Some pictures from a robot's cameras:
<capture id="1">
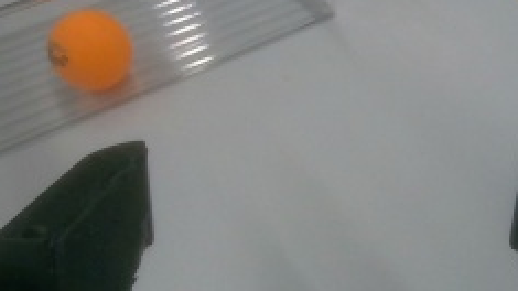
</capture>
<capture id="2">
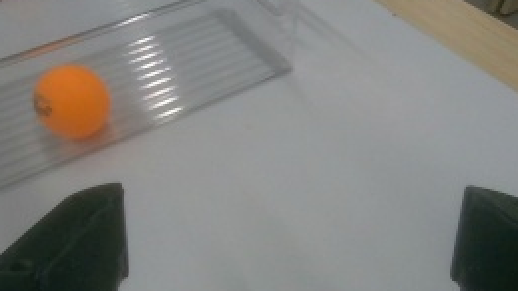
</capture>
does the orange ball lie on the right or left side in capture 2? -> left
